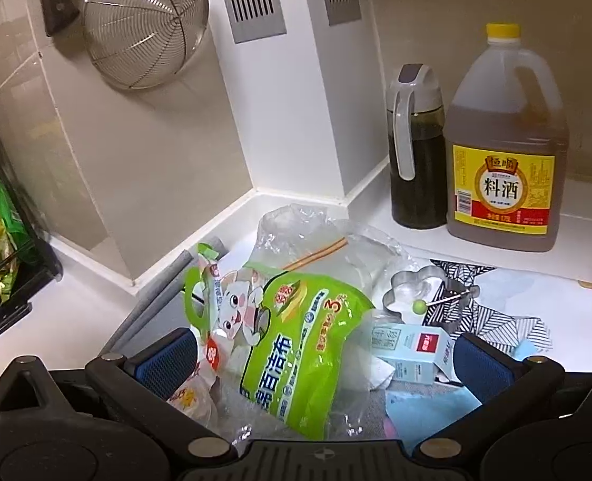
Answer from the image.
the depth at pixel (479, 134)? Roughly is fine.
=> 35 cm.
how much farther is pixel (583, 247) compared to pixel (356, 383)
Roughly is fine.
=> 13 cm.
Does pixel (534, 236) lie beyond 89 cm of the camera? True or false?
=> False.
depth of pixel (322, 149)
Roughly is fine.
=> 44 cm.
